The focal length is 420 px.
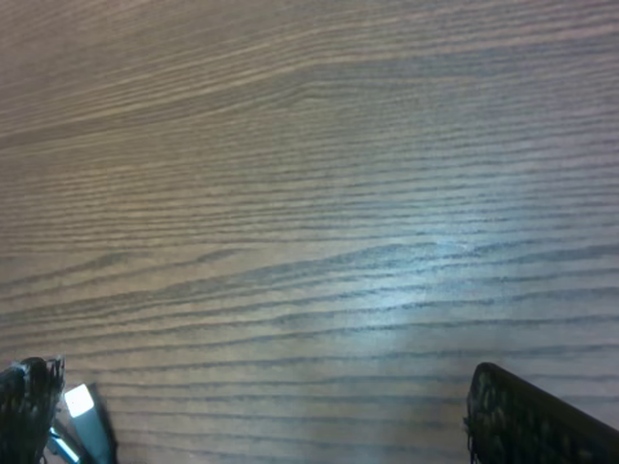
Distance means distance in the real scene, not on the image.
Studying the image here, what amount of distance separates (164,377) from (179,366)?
0.011m

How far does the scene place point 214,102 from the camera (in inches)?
9.61

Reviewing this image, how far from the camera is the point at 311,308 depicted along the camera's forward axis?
201 millimetres

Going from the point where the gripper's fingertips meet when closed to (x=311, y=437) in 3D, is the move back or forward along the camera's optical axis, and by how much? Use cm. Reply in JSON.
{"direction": "forward", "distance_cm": 9.4}

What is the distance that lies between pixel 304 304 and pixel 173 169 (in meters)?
0.113

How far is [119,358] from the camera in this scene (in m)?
0.223

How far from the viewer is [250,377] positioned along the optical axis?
201 mm

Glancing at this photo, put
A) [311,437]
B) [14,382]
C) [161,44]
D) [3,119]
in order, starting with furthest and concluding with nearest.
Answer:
[3,119] → [161,44] → [311,437] → [14,382]

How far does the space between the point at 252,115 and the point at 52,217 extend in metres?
0.151

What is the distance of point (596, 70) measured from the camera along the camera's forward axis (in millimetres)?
191

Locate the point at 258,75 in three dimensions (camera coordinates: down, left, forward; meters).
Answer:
(-0.091, 0.030, 0.239)

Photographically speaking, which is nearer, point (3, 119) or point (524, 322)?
point (524, 322)

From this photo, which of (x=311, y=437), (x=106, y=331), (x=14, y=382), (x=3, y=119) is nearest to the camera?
(x=14, y=382)

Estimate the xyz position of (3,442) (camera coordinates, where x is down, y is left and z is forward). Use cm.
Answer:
(3.9, 5.6, 7.1)

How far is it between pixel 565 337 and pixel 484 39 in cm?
13.9

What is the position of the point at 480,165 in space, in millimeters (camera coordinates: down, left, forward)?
(-30, -76, 195)

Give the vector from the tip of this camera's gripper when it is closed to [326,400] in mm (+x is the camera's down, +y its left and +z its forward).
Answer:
(41, -17, 96)

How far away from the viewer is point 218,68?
249 mm

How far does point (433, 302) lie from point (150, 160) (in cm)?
17.9

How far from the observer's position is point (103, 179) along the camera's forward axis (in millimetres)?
255

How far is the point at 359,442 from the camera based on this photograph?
18.3 cm

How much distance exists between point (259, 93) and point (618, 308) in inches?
7.59

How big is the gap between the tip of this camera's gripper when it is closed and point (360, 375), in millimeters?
104

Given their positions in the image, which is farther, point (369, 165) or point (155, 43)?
point (155, 43)

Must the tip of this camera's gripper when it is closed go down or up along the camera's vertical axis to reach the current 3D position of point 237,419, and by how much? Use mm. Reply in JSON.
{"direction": "down", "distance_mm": 56}

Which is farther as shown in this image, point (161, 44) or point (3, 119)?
point (3, 119)

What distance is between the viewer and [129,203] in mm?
245
